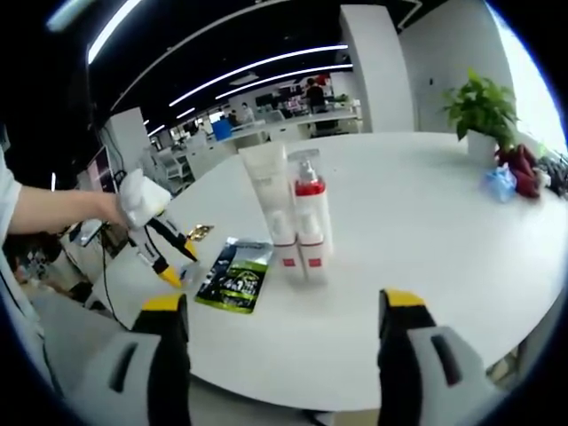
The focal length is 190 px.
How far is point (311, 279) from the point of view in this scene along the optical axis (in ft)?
0.77

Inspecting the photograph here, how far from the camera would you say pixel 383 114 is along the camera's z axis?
2.06 metres

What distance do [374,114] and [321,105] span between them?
1.57 meters

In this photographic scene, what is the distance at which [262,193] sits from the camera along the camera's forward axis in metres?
0.24

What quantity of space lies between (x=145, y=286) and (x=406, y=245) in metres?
0.53

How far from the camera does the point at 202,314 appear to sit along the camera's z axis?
0.775ft

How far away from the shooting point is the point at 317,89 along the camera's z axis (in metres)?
3.35

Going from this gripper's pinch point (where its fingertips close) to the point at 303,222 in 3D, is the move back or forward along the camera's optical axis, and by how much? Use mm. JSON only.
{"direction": "forward", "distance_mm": 72}

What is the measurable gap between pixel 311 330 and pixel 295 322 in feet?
0.08

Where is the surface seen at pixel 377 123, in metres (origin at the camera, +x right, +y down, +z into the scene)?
(1.345, -1.246, 2.165)

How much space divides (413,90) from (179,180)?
14.914 ft

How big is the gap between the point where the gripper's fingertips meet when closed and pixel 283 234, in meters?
0.08

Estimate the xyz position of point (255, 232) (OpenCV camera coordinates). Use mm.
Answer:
(-58, 43, 393)

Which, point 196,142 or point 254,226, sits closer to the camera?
point 254,226

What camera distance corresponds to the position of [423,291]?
0.578ft

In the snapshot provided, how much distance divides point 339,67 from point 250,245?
19.315 ft

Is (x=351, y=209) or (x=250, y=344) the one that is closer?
(x=250, y=344)

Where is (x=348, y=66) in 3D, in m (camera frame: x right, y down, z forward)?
(1.919, -4.247, 3.914)

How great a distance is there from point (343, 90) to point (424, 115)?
3.20 m

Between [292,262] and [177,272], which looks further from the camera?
[177,272]

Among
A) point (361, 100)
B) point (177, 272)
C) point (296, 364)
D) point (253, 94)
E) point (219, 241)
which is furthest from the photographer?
point (253, 94)

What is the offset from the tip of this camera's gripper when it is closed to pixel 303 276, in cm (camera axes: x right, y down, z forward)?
(1.6, 3.0, 10.7)

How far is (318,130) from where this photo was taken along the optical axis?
3.18m

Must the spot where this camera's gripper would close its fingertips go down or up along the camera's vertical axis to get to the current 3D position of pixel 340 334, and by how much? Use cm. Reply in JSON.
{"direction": "down", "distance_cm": 8.6}

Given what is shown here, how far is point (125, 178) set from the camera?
0.594 feet

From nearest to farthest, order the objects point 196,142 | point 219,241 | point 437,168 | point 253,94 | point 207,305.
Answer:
point 207,305 → point 219,241 → point 437,168 → point 196,142 → point 253,94

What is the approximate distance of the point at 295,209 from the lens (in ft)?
0.70
